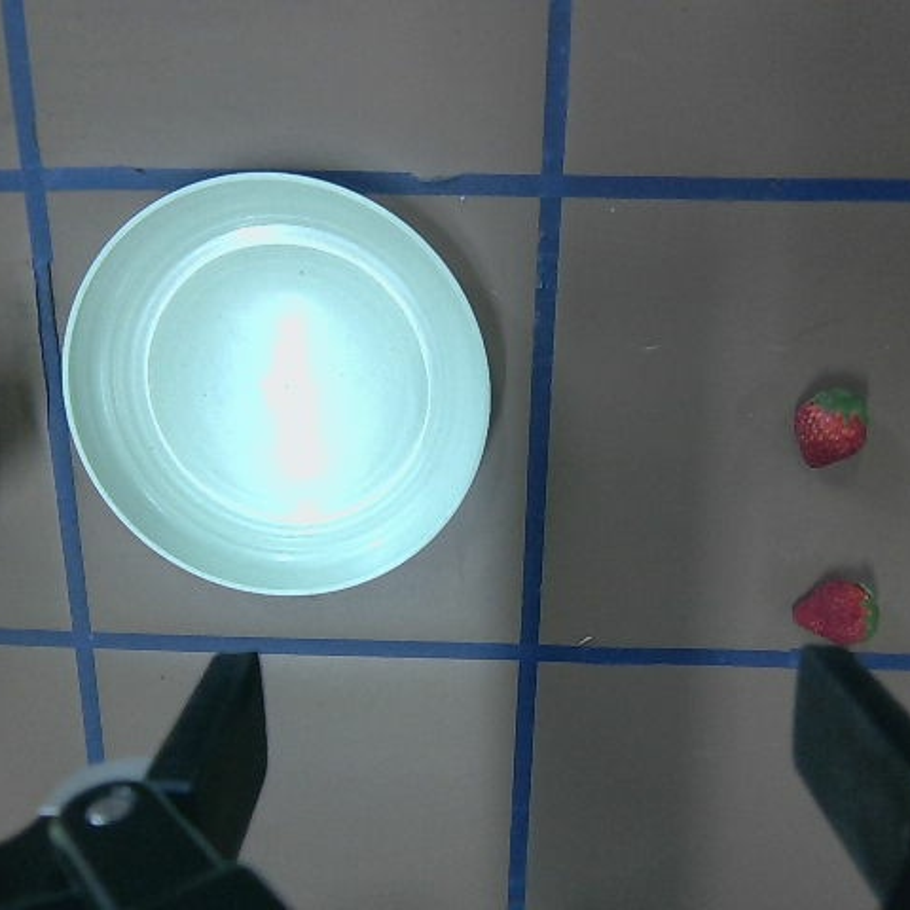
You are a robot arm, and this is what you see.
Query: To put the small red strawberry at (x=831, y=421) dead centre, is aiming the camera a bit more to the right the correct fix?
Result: yes
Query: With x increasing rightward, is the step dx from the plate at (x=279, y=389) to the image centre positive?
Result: yes
